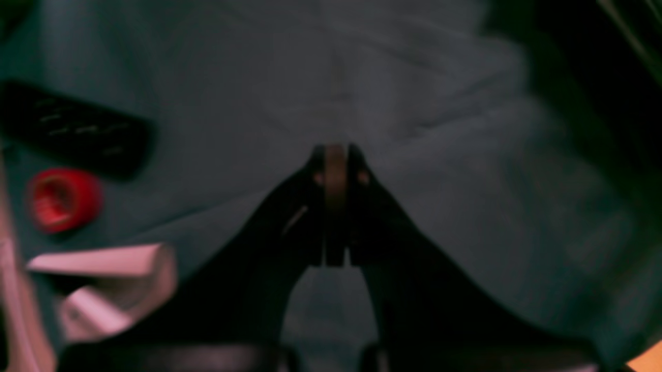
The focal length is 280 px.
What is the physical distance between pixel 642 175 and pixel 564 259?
0.064 metres

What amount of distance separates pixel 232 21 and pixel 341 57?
3.17 inches

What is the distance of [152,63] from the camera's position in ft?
0.660

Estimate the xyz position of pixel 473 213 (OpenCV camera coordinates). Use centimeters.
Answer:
(8.4, 1.5, 17.2)

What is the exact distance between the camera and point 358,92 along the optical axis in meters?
0.181

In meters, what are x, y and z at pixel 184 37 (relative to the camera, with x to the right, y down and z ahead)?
(-0.108, -0.107, 0.197)

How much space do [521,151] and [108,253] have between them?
274mm

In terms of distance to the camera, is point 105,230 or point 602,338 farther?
point 105,230

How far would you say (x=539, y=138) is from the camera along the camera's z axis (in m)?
0.166

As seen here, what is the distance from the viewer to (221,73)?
0.635ft

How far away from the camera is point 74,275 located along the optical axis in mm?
201

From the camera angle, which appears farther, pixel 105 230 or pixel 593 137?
pixel 105 230

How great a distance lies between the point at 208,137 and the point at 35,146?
0.134 m

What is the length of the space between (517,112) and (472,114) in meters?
0.026

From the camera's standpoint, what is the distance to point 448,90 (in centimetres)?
17.3

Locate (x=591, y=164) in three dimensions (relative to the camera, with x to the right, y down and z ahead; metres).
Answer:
(0.149, -0.014, 0.162)

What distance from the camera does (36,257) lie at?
219mm

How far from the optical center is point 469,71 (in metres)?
0.171

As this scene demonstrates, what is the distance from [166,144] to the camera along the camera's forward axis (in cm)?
20.1

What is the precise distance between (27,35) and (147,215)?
0.179 meters

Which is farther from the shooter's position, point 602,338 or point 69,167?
point 69,167
